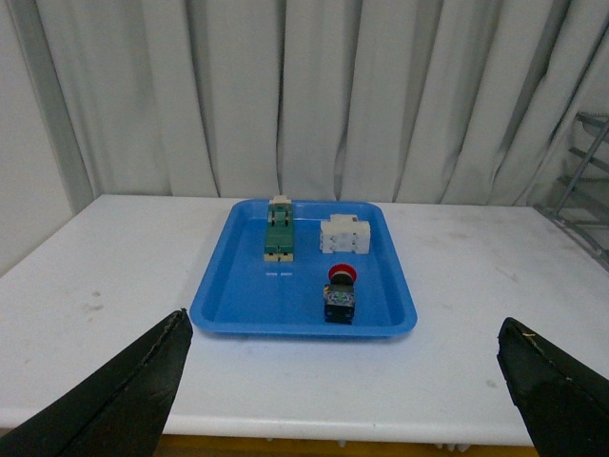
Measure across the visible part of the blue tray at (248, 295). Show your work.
Physical size ≈ 25.5 cm
Opposite edges: (208, 266), (401, 270)
Size in pixels = √((401 − 208)² + (270 − 266)²) = 193 px
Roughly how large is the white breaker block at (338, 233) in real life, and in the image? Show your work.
Physical size ≈ 7.3 cm
Opposite edges: (321, 233), (369, 234)
Size in pixels = √((369 − 321)² + (234 − 233)²) = 48 px
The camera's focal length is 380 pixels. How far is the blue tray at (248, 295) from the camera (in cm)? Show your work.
Depth = focal length × physical size ÷ size in pixels = 380 × 25.5 ÷ 193 = 50.2 cm
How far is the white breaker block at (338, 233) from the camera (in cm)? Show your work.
Depth = focal length × physical size ÷ size in pixels = 380 × 7.3 ÷ 48 = 57.8 cm
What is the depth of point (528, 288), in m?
0.53
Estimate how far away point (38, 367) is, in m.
0.40
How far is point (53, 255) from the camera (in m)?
0.58
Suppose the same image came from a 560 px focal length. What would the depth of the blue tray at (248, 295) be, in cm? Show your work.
Depth = focal length × physical size ÷ size in pixels = 560 × 25.5 ÷ 193 = 74.0 cm
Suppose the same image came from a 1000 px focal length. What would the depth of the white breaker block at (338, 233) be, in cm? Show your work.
Depth = focal length × physical size ÷ size in pixels = 1000 × 7.3 ÷ 48 = 152.1 cm
